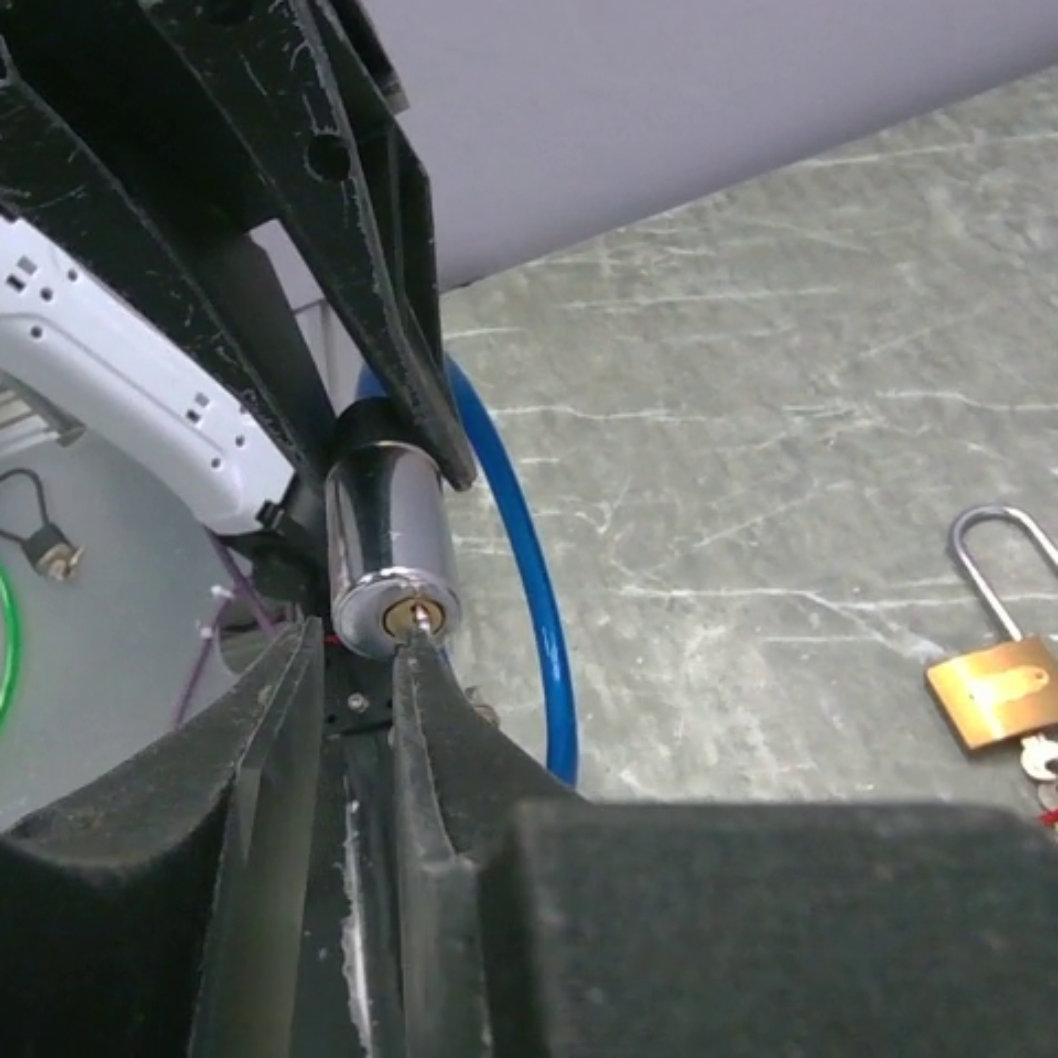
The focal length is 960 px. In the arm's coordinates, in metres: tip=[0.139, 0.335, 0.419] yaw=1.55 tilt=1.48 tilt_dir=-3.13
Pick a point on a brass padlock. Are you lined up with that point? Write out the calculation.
Brass padlock: pixel (1008, 695)
Where the gripper would land, going straight down: (689, 1009)
Error right in the image ≈ 0.177 m
Error up in the image ≈ 0.129 m
Image right, in the arm's axes = (cos(yaw), sin(yaw)) = (cos(1.55), sin(1.55)) = (0.021, 1.000)
Image up, in the arm's axes = (-sin(yaw), cos(yaw)) = (-1.000, 0.021)
Move = error right · image right + error up · image up = 0.177 · (0.021, 1.000) + 0.129 · (-1.000, 0.021) = (-0.125, 0.180) m
Target = tip + move = (0.139, 0.335) + (-0.125, 0.180) = (0.014, 0.515) m
Distance to move = √((-0.125)² + 0.180²) = 0.219 m
Lined up (within 0.02 m)? 0.219 ≥ 0.02, so no
